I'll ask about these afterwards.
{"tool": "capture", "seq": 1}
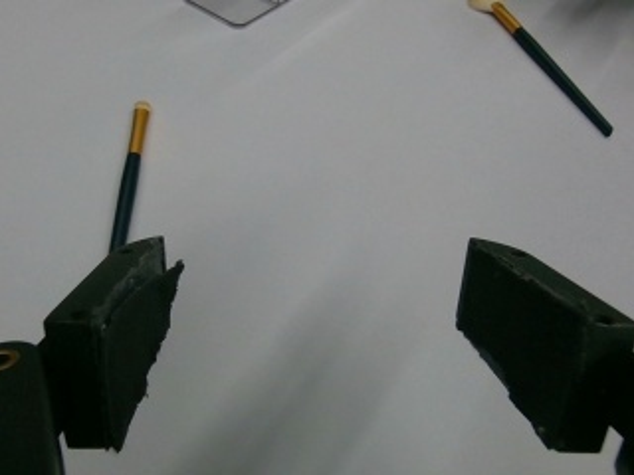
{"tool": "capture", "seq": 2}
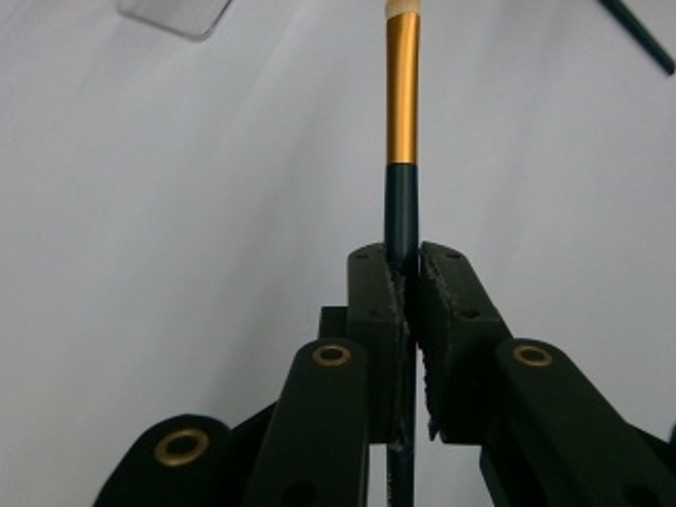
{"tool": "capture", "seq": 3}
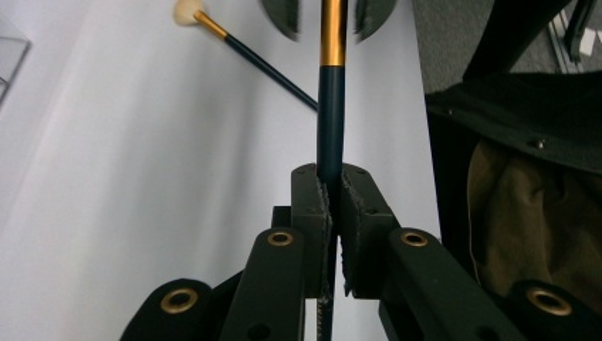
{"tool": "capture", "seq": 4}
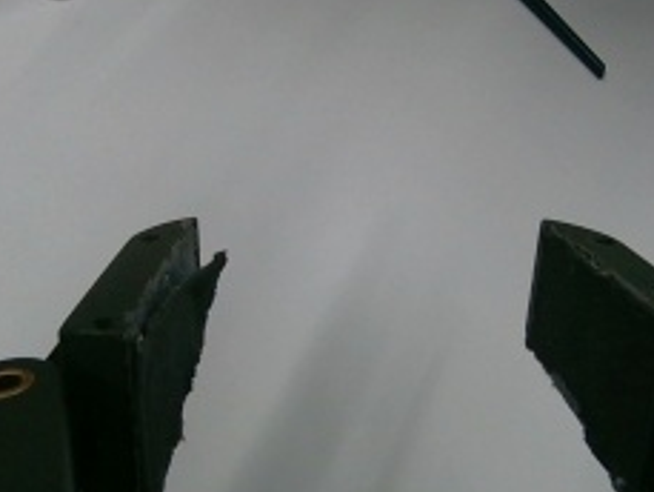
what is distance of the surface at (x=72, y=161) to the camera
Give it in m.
0.239 m
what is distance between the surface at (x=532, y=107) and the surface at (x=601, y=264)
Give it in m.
0.190 m
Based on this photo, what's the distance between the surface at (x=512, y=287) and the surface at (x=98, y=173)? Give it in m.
0.161 m
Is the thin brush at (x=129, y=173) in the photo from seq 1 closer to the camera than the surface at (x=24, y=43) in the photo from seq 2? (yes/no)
Yes
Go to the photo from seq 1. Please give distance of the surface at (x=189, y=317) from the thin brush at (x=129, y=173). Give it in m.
0.083 m
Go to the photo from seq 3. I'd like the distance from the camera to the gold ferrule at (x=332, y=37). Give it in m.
0.089 m
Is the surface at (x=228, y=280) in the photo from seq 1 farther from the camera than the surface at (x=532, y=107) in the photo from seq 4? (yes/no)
No
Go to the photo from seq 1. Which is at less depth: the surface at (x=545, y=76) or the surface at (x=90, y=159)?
The surface at (x=90, y=159)
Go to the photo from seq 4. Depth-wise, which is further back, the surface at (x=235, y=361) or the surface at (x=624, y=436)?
The surface at (x=235, y=361)
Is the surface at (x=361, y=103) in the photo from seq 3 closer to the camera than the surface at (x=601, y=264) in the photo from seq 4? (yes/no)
No
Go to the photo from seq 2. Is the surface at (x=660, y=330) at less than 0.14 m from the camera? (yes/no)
No
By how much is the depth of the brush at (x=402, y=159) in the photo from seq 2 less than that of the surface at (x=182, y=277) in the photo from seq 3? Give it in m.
0.094 m
